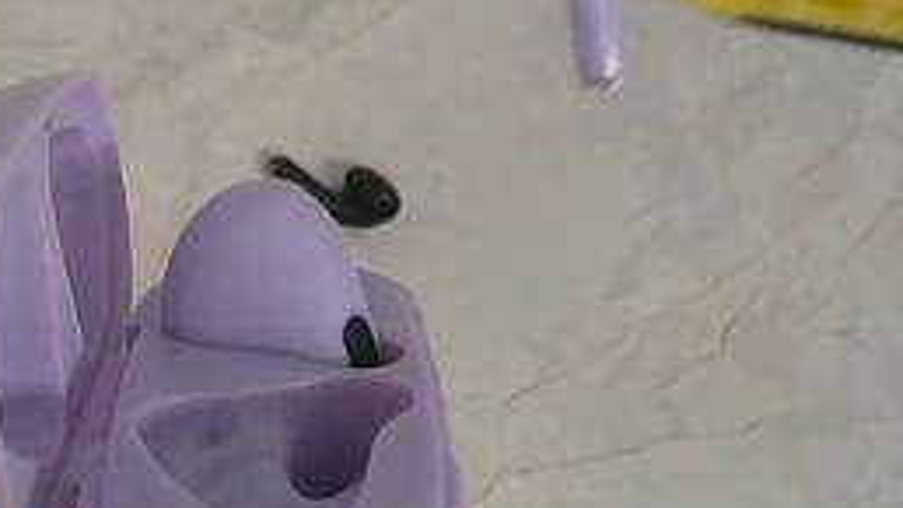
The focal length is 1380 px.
<question>Which vertical rule-of-thirds line is the seated lilac earbud @ (250, 268) nearer to: left or right?</question>
<answer>Left</answer>
<question>Suppose the lens faces south horizontally: is the seated lilac earbud @ (250, 268) more to the west or east of the image centre?</question>
<answer>East</answer>
